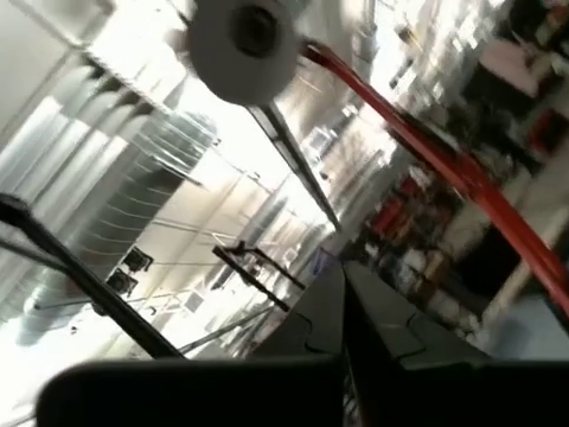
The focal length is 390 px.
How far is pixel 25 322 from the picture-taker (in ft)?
8.53

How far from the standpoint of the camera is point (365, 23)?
302.9 centimetres

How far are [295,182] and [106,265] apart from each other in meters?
2.33

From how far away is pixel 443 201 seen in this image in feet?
12.43

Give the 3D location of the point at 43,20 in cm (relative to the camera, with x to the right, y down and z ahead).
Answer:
(-107.6, -86.2, 179.4)

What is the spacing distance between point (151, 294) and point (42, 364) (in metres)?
1.07

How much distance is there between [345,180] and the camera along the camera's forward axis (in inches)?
169.64

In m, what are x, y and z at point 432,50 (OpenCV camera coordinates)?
(1.358, -1.499, 3.457)

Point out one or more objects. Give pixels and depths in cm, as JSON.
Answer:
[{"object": "ceiling", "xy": [208, 211], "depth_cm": 370.9}]

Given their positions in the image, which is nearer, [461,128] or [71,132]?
[71,132]

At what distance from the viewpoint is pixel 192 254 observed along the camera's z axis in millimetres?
3911

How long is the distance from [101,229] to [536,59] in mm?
3658

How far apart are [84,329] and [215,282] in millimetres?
1575

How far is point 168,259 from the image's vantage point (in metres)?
3.67

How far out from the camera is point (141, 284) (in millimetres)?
3582

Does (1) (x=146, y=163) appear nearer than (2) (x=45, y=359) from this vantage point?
Yes

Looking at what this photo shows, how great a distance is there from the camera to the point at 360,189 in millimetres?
4247

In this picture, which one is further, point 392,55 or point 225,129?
point 392,55
